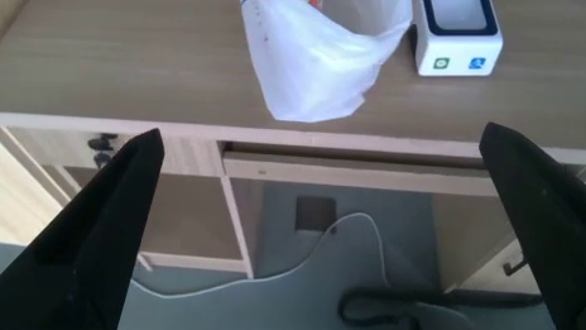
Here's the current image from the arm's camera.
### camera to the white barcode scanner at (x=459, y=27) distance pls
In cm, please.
49.4 cm.

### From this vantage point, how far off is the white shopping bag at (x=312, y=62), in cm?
37.5 cm.

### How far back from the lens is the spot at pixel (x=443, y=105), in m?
0.500 m.

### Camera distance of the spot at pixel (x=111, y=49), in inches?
21.1 in.

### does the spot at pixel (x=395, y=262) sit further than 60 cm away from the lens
Yes.

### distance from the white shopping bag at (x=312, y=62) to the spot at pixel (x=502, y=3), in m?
0.397 m.

